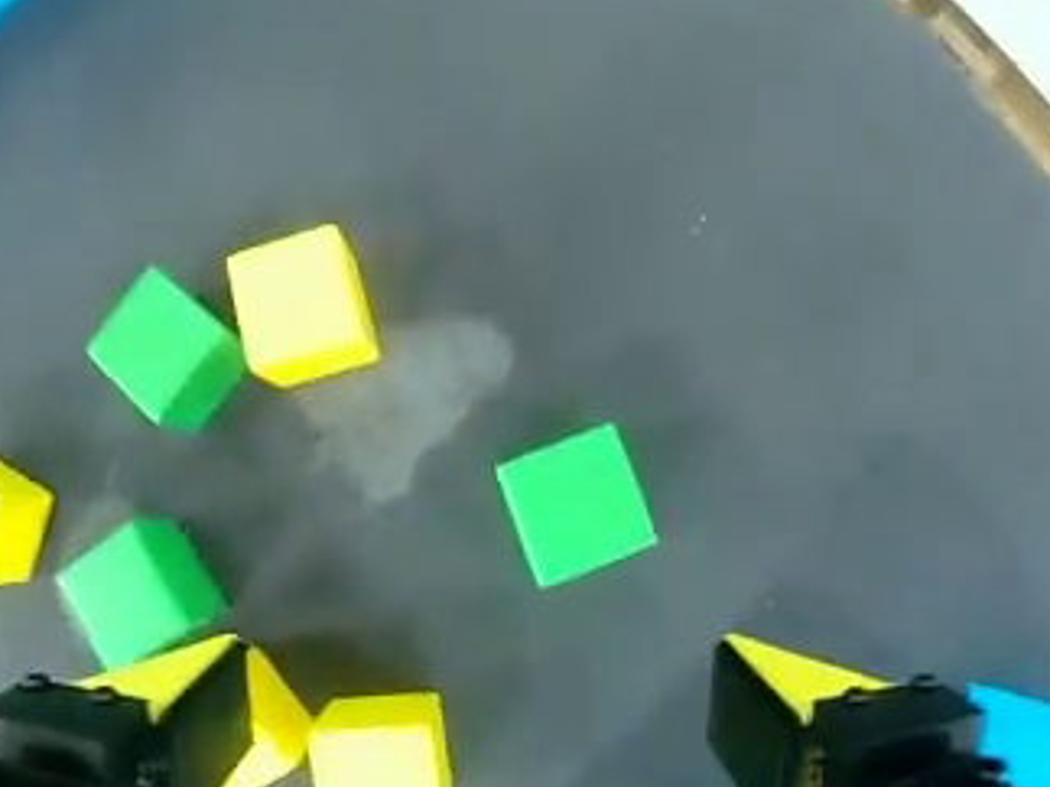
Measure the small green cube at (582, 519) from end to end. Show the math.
Actual span ≈ 3.0 cm
Edge pixels: (553, 443), (601, 568)
Apparent span = √((601 − 553)² + (568 − 443)²) = 134 px
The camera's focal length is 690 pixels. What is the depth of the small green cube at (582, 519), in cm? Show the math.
Distance = focal length × actual span ÷ apparent span = 690 × 3.0 ÷ 134 = 15.4 cm
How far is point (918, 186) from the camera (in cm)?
19.4
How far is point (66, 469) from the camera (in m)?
0.179
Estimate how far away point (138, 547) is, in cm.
14.7
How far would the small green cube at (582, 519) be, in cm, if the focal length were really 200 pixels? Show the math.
Distance = focal length × actual span ÷ apparent span = 200 × 3.0 ÷ 134 = 4.5 cm
